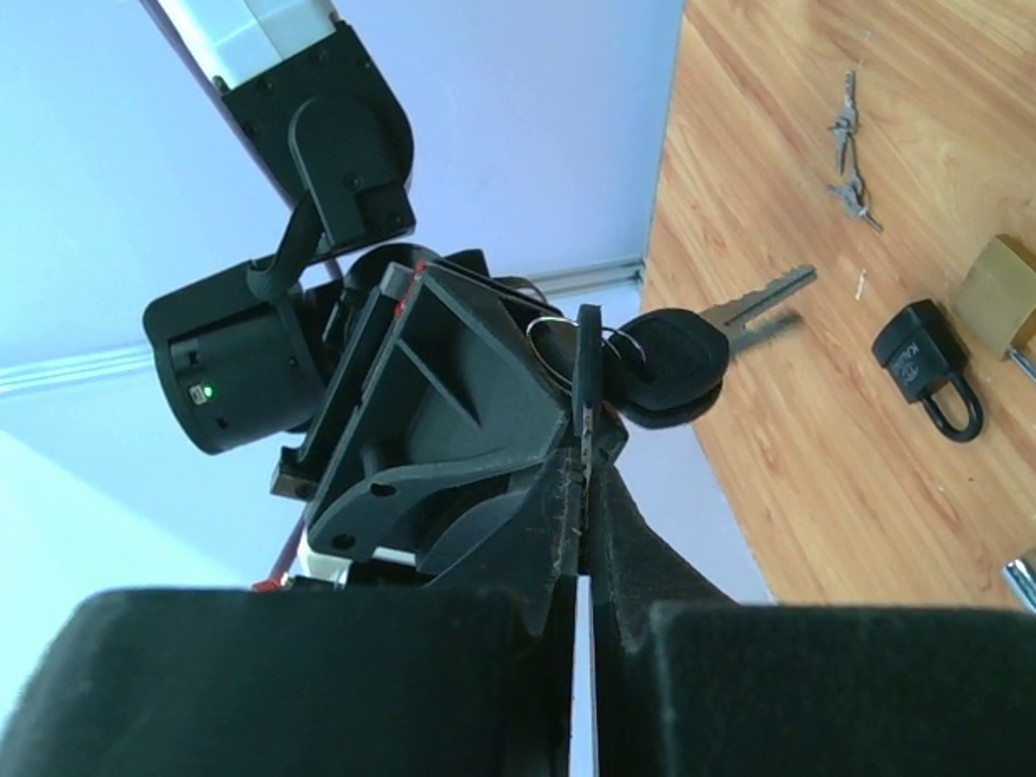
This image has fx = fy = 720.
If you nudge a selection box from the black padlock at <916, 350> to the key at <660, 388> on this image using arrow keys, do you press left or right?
Left

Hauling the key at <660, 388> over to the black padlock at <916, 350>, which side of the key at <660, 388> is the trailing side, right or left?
Left

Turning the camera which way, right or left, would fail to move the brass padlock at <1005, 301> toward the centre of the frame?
Left

